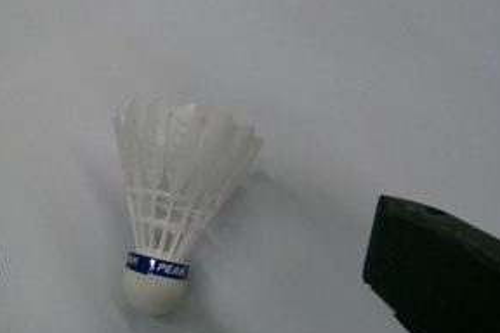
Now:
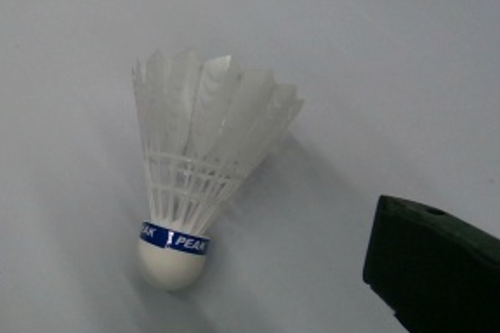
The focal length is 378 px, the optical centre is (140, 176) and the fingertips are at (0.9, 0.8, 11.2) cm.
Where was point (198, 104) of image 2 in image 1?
[170, 145]
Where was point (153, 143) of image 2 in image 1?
[134, 180]
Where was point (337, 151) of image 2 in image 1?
[303, 181]
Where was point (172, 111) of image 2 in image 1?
[149, 152]
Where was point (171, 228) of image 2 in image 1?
[152, 256]
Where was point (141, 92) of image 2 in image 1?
[122, 137]
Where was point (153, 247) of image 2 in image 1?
[138, 274]
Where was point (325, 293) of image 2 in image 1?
[300, 312]
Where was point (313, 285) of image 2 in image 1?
[288, 304]
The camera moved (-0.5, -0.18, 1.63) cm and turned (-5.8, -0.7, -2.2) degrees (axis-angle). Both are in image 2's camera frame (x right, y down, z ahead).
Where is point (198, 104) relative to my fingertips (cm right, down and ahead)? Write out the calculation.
In image 1: (170, 145)
Lens distortion: small
Corrected for the turn = (170, 145) rotated by (5.8, 0.7, 2.2) degrees = (177, 107)
Shift in x = 177 − 198 = -21 px
Pixels from centre = 177 − 140 = 37 px
Depth = (focal length × move right − pixels from centre × move ahead) / shift = (378 × (-0.5) − 37 × 1.63) / (-21) = (-189 − 60.31) / (-21) = -249.31 / (-21) = 11.9 cm
Right of the camera = (x − centre x) × depth / focal length = (198 − 140) × 11.9 / 378 = 1.8 cm
Down from the camera = (y − centre y) × depth / focal length = (104 − 176) × 11.9 / 378 = -2.3 cm
Offset = (right, down, depth) − fingertips = (1.8, -2.3, 11.9) − (0.9, 0.8, 11.2) = (0.9, -3.1, 0.7) cm
If I closed now, would that point be between the fingertips? no
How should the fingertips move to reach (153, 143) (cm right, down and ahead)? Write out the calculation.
In image 1: (134, 180)
Lens distortion: small
Corrected for the turn = (134, 180) rotated by (5.8, 0.7, 2.2) degrees = (139, 142)
Shift in x = 139 − 153 = -14 px
Pixels from centre = 139 − 140 = -1 px
Depth = (focal length × move right − pixels from centre × move ahead) / shift = (378 × (-0.5) − (-1) × 1.63) / (-14) = (-189 − (-1.63)) / (-14) = -187.37 / (-14) = 13.4 cm
Right of the camera = (x − centre x) × depth / focal length = (153 − 140) × 13.4 / 378 = 0.5 cm
Down from the camera = (y − centre y) × depth / focal length = (143 − 176) × 13.4 / 378 = -1.2 cm
Offset = (right, down, depth) − fingertips = (0.5, -1.2, 13.4) − (0.9, 0.8, 11.2) = (-0.4, -2.0, 2.2) cm
If I closed now, would that point be between the fingertips? no
